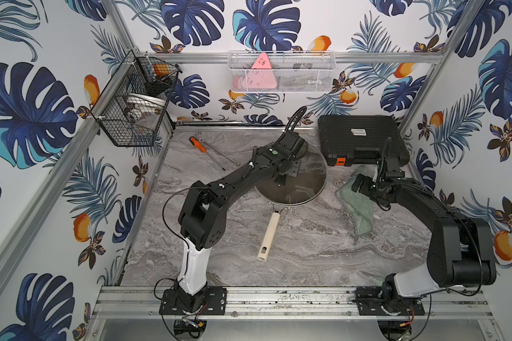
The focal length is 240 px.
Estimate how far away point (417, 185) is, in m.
0.644
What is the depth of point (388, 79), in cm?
105.2
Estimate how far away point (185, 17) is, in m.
0.846
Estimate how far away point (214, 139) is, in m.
1.202
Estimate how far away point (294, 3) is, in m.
0.812
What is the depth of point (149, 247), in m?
0.869
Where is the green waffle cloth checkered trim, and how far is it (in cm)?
(360, 207), 94.4 cm
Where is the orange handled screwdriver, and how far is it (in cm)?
(193, 140), 116.2 cm
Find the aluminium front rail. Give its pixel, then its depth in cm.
(113, 301), 77.5 cm
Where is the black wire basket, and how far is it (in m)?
(130, 110), 0.859 m
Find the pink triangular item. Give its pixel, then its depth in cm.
(261, 74), 93.2 cm
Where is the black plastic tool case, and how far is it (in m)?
(351, 139), 1.113 m
